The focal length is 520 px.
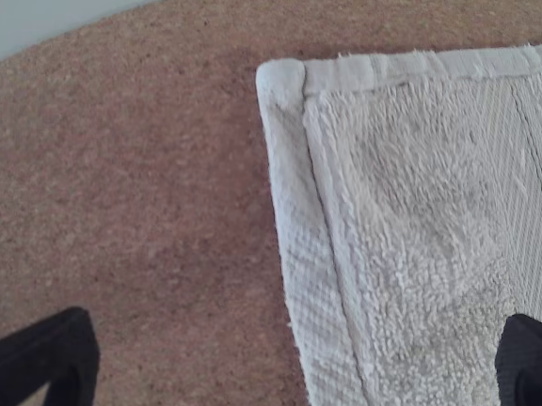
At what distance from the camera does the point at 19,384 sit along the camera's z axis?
65 mm

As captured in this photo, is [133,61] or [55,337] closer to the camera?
[55,337]

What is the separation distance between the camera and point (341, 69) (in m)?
0.14

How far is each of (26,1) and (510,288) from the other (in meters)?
0.18

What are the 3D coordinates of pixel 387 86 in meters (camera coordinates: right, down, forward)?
(0.033, -0.034, 0.143)

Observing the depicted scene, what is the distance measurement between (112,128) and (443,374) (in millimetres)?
115

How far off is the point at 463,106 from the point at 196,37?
0.08 meters

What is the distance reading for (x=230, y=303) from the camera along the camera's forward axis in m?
0.13

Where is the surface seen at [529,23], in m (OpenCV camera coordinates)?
(0.089, -0.064, 0.151)

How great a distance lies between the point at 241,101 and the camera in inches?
5.56

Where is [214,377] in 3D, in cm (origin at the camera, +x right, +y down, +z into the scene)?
(-1.5, 4.5, 12.7)

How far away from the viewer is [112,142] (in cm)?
13.8

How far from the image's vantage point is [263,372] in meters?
0.13

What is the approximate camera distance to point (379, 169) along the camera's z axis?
14.0cm

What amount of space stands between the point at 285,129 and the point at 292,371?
0.06 meters

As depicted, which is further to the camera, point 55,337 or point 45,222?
point 45,222

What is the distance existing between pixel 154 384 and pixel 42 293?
0.132 feet

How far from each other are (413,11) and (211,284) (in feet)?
0.34

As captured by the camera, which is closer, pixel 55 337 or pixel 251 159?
pixel 55 337

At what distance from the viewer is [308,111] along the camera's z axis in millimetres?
139

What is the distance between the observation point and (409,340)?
130 mm
